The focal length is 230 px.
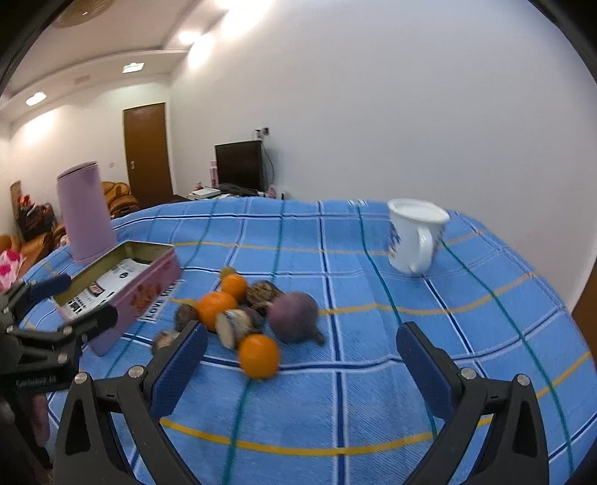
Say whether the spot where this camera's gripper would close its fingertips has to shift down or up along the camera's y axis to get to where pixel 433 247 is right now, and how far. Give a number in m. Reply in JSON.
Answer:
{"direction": "up", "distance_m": 0.051}

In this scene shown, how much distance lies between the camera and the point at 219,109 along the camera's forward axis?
6.744ft

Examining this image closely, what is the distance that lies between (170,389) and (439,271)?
36.5cm

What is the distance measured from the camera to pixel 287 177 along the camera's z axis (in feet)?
5.74

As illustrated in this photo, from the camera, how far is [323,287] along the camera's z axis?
298 mm

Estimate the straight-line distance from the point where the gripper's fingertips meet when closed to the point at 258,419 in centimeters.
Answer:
9.5

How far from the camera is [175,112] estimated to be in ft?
9.62

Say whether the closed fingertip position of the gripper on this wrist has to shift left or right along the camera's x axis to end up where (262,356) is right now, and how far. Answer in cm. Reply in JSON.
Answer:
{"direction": "left", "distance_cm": 3.3}

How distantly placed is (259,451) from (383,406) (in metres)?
0.10

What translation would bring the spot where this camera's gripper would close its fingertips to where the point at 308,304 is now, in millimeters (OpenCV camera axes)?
(5, 8, 83)

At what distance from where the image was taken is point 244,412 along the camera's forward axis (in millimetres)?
146

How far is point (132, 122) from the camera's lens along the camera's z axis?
2.71 m

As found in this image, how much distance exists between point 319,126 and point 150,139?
3.63m

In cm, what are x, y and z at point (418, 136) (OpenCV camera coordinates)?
(61.4, -63.4, 96.8)

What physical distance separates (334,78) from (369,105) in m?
0.33

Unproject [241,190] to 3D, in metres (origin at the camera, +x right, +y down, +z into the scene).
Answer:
(-0.552, -0.615, 2.007)

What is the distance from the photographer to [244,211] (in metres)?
0.46

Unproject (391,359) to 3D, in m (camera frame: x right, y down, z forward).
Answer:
(0.083, 0.094, 0.185)

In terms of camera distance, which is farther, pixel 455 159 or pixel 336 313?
pixel 455 159

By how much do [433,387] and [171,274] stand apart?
343 millimetres

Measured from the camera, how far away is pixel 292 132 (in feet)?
5.06

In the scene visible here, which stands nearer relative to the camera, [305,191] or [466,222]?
[466,222]

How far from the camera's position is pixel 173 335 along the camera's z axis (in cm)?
17.7

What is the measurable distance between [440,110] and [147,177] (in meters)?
4.45

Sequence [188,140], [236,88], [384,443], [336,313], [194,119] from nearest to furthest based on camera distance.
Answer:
1. [384,443]
2. [336,313]
3. [236,88]
4. [194,119]
5. [188,140]

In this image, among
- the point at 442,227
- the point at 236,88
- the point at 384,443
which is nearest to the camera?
the point at 384,443

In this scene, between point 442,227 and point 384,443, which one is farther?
point 442,227
